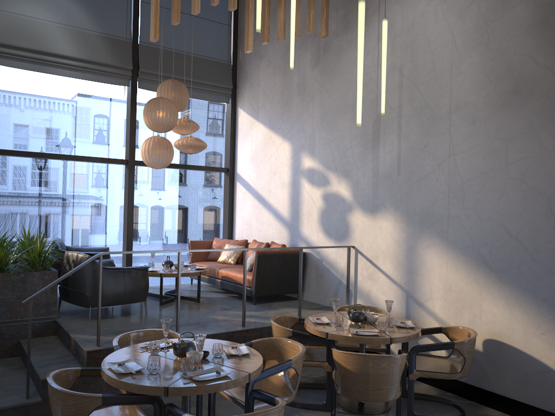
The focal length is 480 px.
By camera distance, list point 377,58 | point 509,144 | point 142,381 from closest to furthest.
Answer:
point 142,381 < point 509,144 < point 377,58

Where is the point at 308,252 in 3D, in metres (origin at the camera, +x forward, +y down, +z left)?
(6.89, 0.64, -0.44)

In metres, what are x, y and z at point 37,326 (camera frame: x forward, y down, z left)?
(5.24, 1.29, 2.62)

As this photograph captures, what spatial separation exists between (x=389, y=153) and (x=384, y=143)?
0.52 ft

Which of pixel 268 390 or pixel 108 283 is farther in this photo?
pixel 108 283

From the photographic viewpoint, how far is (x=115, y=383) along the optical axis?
2.93 meters

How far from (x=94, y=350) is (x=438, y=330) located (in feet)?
10.6

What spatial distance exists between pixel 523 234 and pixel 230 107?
5729 mm

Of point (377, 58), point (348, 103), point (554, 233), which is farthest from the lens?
point (348, 103)

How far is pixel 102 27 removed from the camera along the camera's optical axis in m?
7.39

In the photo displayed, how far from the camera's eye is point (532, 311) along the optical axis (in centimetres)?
425

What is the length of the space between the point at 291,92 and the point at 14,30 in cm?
400

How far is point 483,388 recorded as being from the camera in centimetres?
462

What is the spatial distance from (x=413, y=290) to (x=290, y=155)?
2.93 m

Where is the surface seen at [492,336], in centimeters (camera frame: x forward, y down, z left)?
(455, 121, -204)

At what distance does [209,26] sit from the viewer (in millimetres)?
8440

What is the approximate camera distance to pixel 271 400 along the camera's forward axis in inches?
112

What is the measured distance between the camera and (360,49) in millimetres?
3840

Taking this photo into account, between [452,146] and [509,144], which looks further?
[452,146]

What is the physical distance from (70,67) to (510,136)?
238 inches

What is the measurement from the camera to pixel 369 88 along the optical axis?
19.6 feet

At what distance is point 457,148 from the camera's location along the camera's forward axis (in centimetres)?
492

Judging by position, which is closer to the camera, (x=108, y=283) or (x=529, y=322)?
(x=529, y=322)
